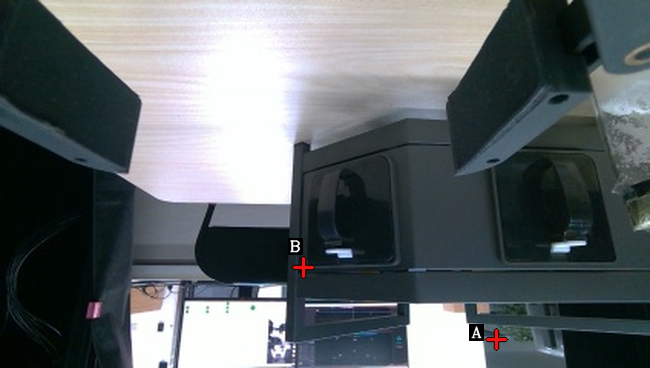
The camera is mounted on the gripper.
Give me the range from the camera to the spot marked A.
3.797 metres
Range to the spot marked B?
0.242 metres
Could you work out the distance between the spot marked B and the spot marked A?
4.413 metres
